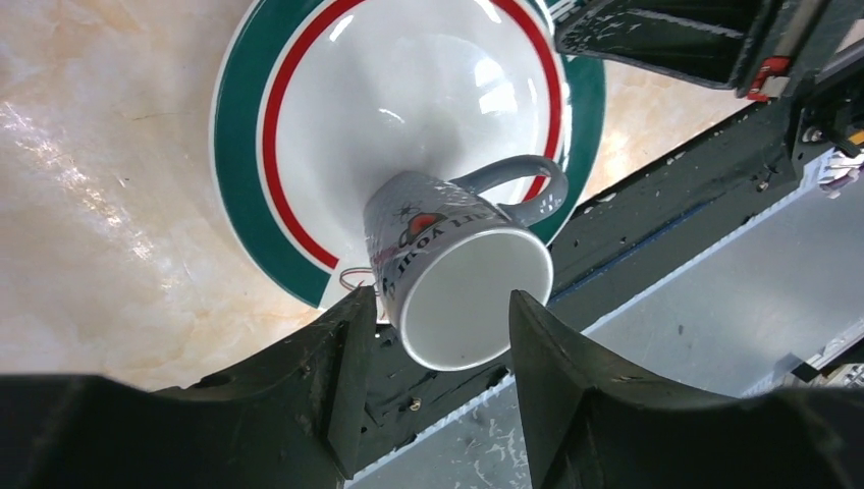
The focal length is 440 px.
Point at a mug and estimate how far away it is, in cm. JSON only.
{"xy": [457, 254], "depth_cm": 15.8}
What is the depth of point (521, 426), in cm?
41.1
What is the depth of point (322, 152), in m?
0.213
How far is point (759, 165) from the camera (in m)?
0.374
